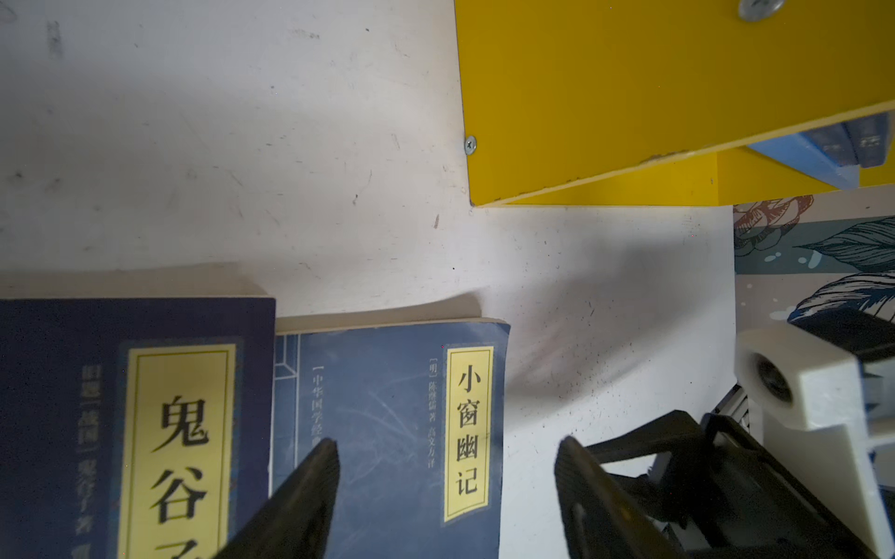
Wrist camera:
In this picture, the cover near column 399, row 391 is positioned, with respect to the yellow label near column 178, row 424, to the right.
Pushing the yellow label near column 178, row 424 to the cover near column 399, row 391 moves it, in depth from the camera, farther
